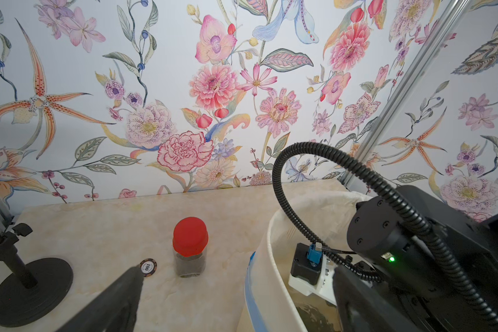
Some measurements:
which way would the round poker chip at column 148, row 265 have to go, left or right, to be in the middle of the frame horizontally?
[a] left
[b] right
[b] right
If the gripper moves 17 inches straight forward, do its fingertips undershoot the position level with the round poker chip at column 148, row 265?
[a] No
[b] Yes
[a] No
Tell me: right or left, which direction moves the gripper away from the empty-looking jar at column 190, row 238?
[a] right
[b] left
[a] right
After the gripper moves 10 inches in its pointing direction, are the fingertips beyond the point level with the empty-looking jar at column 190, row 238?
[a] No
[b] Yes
[b] Yes
